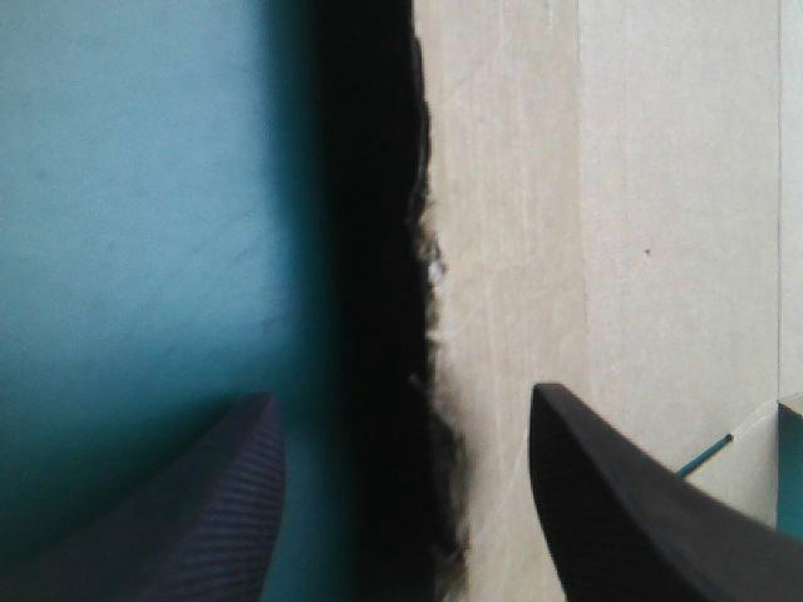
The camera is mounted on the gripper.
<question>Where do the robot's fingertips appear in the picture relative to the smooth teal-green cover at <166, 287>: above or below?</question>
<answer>below</answer>
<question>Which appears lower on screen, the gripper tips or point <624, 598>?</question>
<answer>point <624, 598></answer>
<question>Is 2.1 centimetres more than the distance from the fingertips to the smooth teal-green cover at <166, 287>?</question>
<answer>no</answer>
